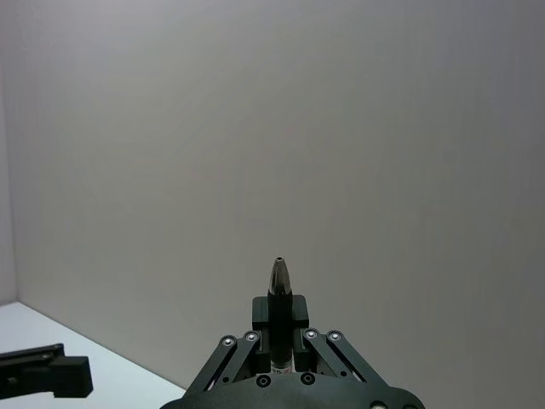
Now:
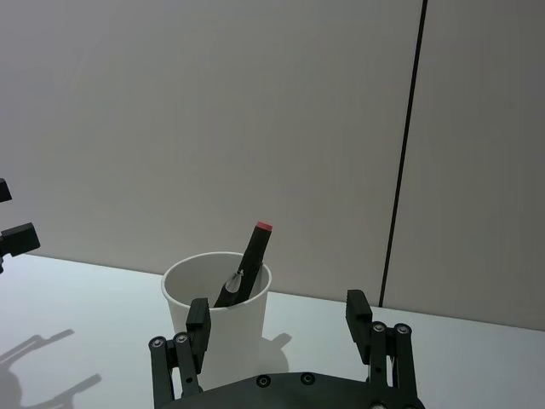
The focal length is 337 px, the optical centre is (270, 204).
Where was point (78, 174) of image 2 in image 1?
[178, 291]
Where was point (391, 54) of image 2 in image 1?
[539, 215]
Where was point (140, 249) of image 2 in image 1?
hidden
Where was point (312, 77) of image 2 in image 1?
[426, 230]
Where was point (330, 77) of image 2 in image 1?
[451, 234]
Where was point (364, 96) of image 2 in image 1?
[499, 261]
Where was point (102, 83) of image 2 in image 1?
[209, 213]
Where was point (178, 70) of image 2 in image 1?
[278, 208]
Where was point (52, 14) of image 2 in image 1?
[179, 154]
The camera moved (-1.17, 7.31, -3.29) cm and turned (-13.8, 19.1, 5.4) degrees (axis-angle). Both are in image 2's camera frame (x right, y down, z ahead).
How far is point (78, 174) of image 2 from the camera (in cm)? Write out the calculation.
Match in image 1: (178, 291)
Lens distortion: small
With the camera's turn undone = (178, 291) rotated by (13.8, -19.1, -5.4) degrees = (52, 229)
Disparity in y = 229 - 174 = 55 px
Pixels from centre = 229 - 204 = 25 px
Depth = (focal length * move down - pixels from centre * move ahead) / disparity = (337 * 7.31 - 25 * (-3.29)) / 55 = (2463.47 - (-82.25)) / 55 = 2545.72 / 55 = 46.3 cm
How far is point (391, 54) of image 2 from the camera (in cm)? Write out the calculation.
Match in image 1: (539, 215)
Lens distortion: small
With the camera's turn undone = (539, 215) rotated by (13.8, -19.1, -5.4) degrees = (390, 120)
Disparity in y = 120 - 54 = 66 px
Pixels from centre = 120 - 204 = -84 px
Depth = (focal length * move down - pixels from centre * move ahead) / disparity = (337 * 7.31 - (-84) * (-3.29)) / 66 = (2463.47 - 276.36) / 66 = 2187.11 / 66 = 33.1 cm
